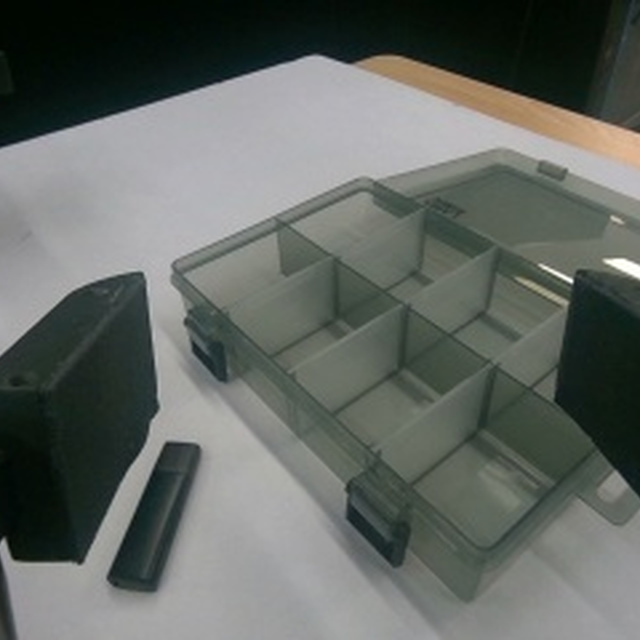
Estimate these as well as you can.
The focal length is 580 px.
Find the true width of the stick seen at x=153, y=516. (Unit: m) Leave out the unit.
0.018
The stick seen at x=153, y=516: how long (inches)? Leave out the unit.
2.3
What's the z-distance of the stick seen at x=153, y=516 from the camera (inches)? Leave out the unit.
8.6
